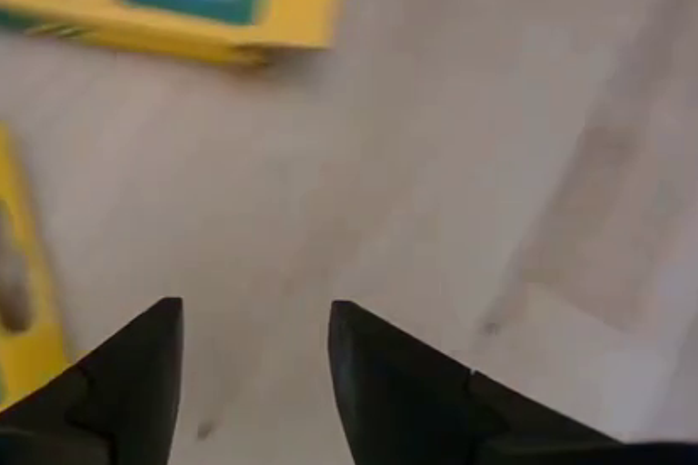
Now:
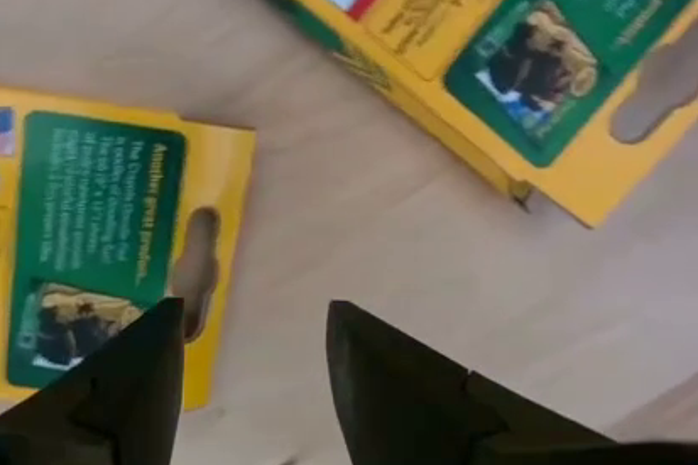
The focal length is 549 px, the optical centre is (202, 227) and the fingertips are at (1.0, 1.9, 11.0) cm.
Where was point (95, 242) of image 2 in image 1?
out of view
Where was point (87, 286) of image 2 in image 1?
out of view
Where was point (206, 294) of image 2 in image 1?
[22, 279]
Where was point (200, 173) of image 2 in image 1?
out of view
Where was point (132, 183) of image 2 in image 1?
out of view
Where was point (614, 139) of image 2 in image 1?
out of view
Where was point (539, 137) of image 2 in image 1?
[240, 1]
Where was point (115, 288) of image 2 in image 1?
out of view
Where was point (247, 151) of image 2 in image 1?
out of view
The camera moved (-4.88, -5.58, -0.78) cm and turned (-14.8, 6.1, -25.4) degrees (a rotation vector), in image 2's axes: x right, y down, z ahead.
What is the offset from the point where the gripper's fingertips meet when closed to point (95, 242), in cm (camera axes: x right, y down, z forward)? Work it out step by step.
Same point in image 1: out of view, so can't triangulate
Depth by eye ~ 11.5 cm
Right of the camera = (x - centre x) * depth / focal length = (95 - 202) * 11.5 / 549 = -2.2 cm
Down from the camera = (y - centre y) * depth / focal length = (242 - 227) * 11.5 / 549 = 0.3 cm
Offset = (right, down, depth) - fingertips = (-2.2, 0.3, 11.5) - (1.0, 1.9, 11.0) = (-3.2, -1.6, 0.5) cm
Would closing now pinch that exact spot? maybe
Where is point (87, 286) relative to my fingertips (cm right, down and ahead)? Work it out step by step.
Same point in image 1: out of view, so can't triangulate
Depth by eye ~ 11.7 cm
Right of the camera = (x - centre x) * depth / focal length = (87 - 202) * 11.7 / 549 = -2.5 cm
Down from the camera = (y - centre y) * depth / focal length = (286 - 227) * 11.7 / 549 = 1.3 cm
Offset = (right, down, depth) - fingertips = (-2.5, 1.3, 11.7) - (1.0, 1.9, 11.0) = (-3.5, -0.6, 0.7) cm
Would closing now pinch that exact spot? maybe
